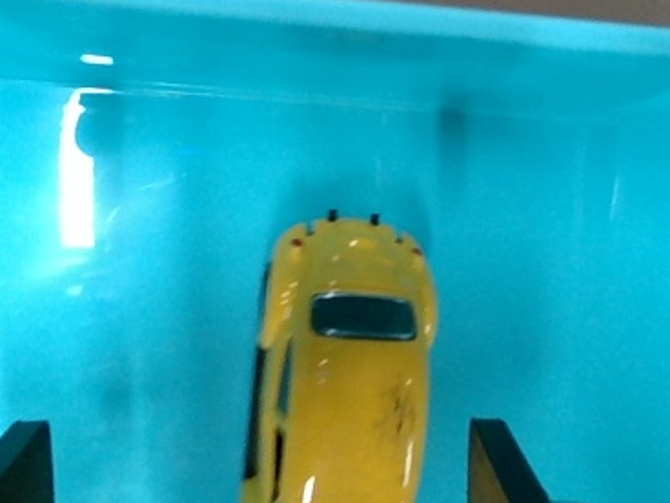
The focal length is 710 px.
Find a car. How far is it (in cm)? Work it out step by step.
Location: (337, 423)
Opposite edges: (253, 399), (427, 418)
Size in pixels = √((427 − 253)² + (418 − 399)²) = 175 px
Real size ≈ 4.0 cm
Depth = focal length × real size ÷ size in pixels = 710 × 4.0 ÷ 175 = 16.2 cm
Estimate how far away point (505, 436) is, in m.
0.138
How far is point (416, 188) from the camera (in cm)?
19.3
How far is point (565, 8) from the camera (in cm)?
19.4
